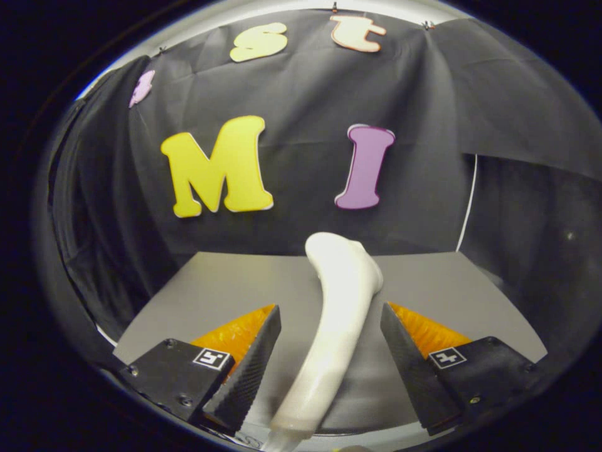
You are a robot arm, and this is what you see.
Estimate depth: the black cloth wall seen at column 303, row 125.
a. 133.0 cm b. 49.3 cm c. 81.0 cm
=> b
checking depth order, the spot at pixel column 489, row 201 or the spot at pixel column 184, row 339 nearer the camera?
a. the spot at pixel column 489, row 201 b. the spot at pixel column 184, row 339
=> b
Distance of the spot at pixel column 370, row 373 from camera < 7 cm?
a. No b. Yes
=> a
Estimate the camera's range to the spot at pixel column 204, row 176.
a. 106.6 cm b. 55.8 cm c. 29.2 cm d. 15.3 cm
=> b
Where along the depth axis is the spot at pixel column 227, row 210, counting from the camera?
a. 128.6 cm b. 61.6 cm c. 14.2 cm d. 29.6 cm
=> b
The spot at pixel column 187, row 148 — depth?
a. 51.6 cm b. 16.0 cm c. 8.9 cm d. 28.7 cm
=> a
